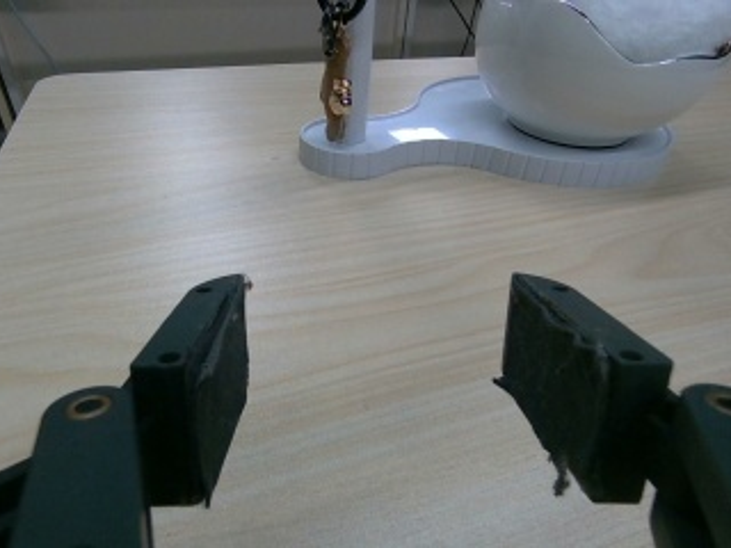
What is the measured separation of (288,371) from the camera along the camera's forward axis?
16.2 cm

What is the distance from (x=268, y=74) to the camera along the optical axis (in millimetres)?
430

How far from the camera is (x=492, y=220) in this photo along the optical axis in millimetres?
253

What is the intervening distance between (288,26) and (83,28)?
0.579m

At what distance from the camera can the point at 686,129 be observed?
15.21 inches

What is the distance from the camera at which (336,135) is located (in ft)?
0.914

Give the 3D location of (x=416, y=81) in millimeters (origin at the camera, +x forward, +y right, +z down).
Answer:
(439, 44, -170)

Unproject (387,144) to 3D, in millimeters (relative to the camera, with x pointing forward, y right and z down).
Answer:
(284, 12, -74)

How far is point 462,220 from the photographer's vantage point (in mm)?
251

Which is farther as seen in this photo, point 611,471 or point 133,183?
point 133,183

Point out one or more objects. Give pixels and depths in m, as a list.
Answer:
- keychain (339, 78): 0.259 m
- stand (460, 138): 0.299 m
- bowl (583, 78): 0.257 m

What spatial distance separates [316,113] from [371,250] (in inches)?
7.03

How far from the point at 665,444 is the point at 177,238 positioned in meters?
0.198

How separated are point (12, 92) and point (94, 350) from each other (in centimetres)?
155.9

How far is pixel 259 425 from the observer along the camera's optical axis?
14.4cm

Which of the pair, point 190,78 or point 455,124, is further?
point 190,78

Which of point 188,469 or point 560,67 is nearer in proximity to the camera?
point 188,469

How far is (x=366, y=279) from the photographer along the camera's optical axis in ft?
0.674
